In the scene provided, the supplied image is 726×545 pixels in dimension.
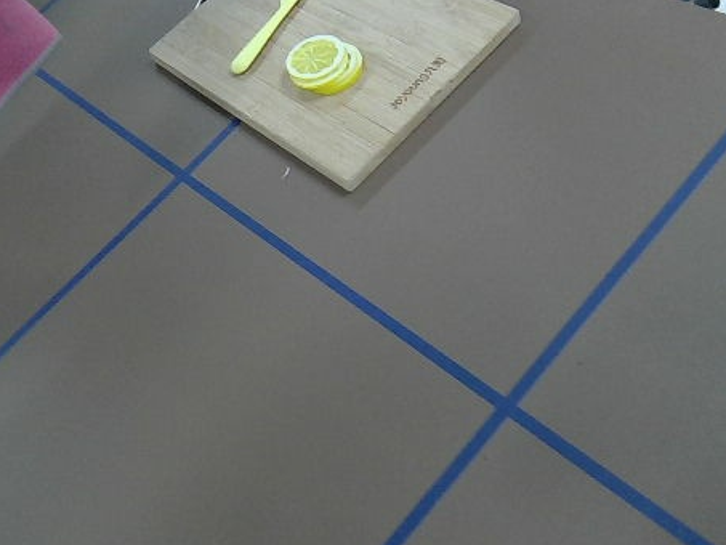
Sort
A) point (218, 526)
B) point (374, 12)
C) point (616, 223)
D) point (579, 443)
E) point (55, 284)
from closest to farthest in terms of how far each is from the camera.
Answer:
point (579, 443), point (218, 526), point (616, 223), point (55, 284), point (374, 12)

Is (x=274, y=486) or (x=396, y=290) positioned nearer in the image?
(x=274, y=486)

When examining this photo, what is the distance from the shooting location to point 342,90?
0.706 meters

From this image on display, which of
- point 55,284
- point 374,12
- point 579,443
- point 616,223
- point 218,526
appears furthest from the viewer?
point 374,12

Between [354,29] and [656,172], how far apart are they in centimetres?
32.9

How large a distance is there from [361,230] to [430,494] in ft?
0.765

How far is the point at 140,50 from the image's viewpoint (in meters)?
0.847

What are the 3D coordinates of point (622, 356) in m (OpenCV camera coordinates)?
(0.181, 0.059, 0.526)

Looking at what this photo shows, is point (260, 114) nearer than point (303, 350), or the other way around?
point (303, 350)

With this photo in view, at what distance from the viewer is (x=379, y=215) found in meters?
0.641

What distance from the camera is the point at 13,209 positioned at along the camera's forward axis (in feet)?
2.516

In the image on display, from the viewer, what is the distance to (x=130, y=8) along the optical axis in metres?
0.894

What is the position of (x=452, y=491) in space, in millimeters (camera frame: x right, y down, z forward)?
(61, 149, 508)

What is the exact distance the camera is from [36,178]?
0.783 meters

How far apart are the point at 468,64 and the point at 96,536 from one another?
0.511 metres

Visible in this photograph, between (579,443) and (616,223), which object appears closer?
(579,443)

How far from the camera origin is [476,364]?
1.804 feet

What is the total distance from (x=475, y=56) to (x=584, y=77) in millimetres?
99

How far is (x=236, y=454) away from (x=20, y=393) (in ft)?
0.737

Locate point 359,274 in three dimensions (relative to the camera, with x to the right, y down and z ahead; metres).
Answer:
(-0.003, 0.002, 0.615)

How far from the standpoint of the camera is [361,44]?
734 mm

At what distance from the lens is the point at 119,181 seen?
74.6 cm

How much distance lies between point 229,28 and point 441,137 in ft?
0.955
